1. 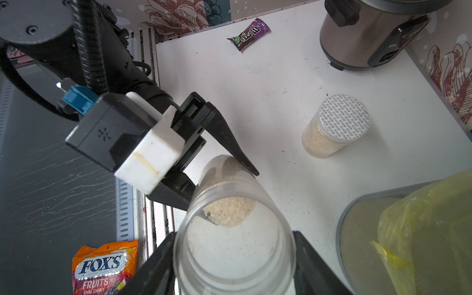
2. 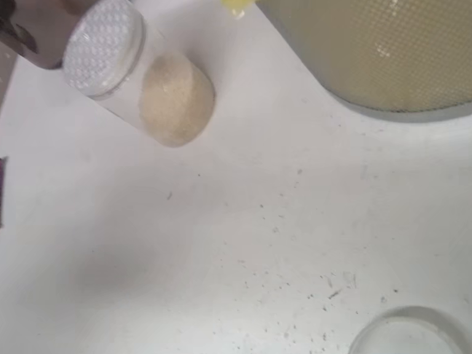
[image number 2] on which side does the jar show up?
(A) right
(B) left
B
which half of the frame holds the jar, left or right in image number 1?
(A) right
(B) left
A
